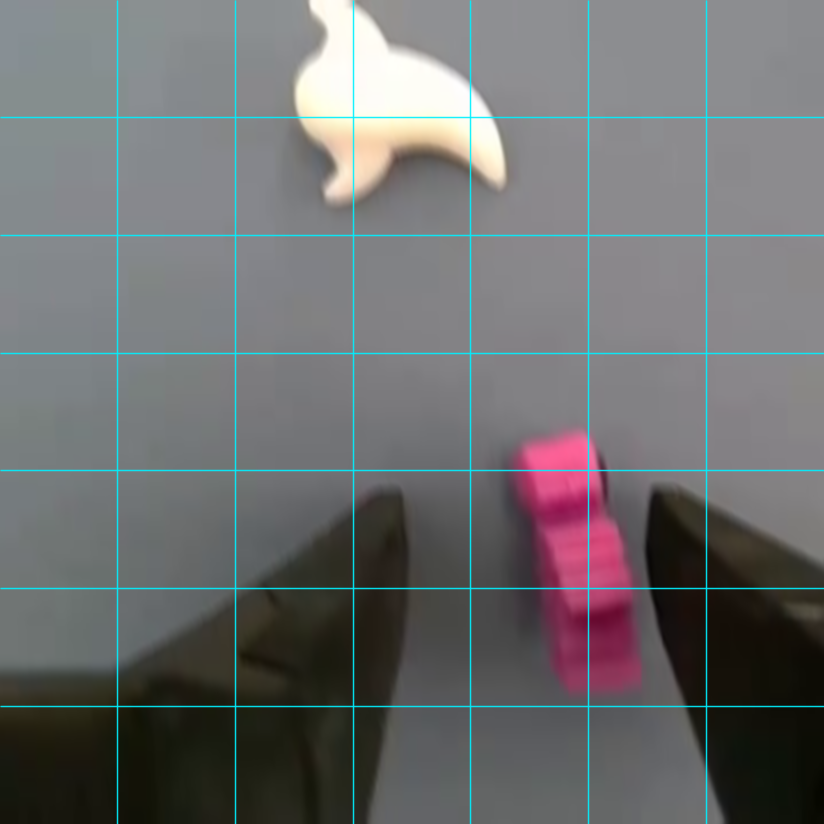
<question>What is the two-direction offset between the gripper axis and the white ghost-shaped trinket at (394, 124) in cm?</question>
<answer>1.9 left / 5.6 up</answer>
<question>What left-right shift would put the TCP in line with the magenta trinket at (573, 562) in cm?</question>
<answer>0.5 right</answer>
